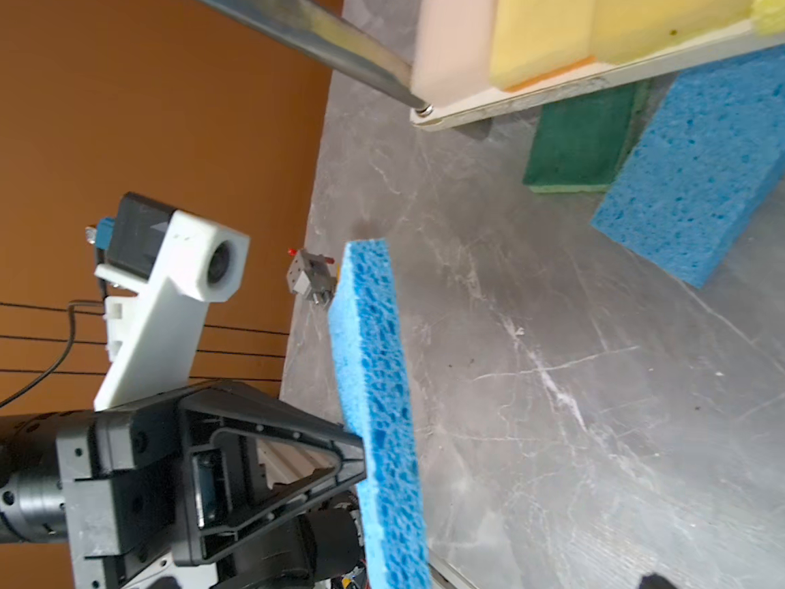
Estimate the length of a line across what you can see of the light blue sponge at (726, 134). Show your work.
Real span ≈ 7.8 cm
Endpoints: (668, 92), (782, 175)
Span in pixels = sqrt((782 - 668)^2 + (175 - 92)^2) = 141 px
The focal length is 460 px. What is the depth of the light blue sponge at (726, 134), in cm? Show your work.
Depth = focal length * real span / span in pixels = 460 * 7.8 / 141 = 25.4 cm
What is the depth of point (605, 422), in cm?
30.3
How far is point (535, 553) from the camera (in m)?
0.334
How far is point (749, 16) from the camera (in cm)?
20.1
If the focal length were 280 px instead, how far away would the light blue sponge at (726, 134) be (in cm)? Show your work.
Depth = focal length * real span / span in pixels = 280 * 7.8 / 141 = 15.5 cm
